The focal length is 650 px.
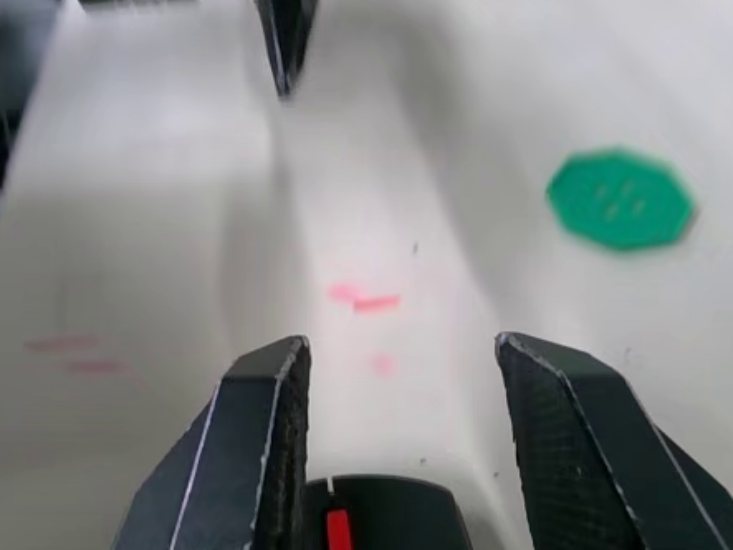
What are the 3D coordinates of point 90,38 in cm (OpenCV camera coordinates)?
(-12.8, -10.9, 30.0)

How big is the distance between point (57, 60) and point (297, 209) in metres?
0.153

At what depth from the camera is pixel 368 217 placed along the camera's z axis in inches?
8.68

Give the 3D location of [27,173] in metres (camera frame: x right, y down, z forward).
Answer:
(-0.131, -0.039, 0.247)

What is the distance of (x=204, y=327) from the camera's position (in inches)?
7.75

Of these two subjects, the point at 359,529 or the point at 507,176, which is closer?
the point at 359,529

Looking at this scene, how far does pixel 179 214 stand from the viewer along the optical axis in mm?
226

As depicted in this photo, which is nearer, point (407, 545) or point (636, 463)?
point (636, 463)

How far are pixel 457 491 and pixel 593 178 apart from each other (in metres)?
0.123

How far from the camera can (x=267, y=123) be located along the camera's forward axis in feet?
0.833

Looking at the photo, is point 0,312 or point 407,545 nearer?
point 407,545

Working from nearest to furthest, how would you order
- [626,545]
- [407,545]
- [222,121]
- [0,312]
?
1. [626,545]
2. [407,545]
3. [0,312]
4. [222,121]

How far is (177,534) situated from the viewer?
0.059 metres

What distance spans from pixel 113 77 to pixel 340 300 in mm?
160

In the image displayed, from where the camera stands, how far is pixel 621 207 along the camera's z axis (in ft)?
0.712

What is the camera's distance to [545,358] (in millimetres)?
83

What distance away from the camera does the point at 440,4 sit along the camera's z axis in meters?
0.302

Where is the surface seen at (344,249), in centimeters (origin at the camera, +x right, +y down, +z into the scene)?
(-0.7, -0.8, 21.2)

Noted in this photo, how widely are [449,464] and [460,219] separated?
8.7 centimetres

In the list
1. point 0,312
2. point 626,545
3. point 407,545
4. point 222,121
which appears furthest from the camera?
point 222,121

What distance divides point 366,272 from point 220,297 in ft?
0.153

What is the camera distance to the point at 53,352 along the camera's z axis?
7.65 inches

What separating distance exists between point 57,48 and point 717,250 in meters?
0.285
